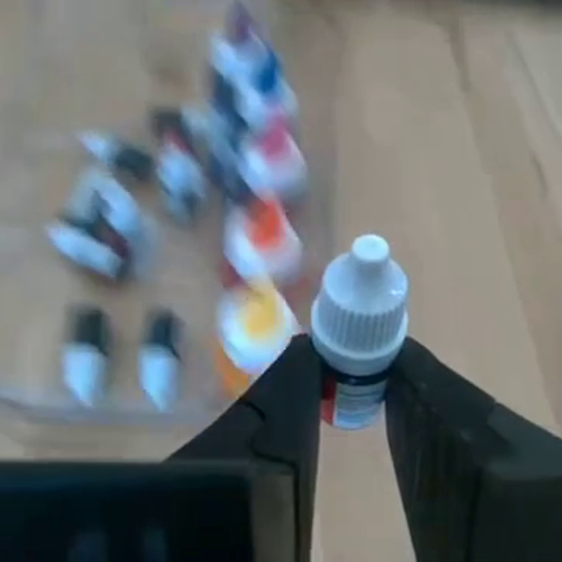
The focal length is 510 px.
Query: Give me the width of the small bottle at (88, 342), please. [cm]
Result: about 2.2 cm
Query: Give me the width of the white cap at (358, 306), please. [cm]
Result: about 1.6 cm
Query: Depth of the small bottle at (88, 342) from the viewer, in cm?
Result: about 25.6 cm
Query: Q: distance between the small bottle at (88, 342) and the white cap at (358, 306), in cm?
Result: about 20.9 cm
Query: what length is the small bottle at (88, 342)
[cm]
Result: about 5.1 cm
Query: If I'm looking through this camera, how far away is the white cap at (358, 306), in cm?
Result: about 8.5 cm
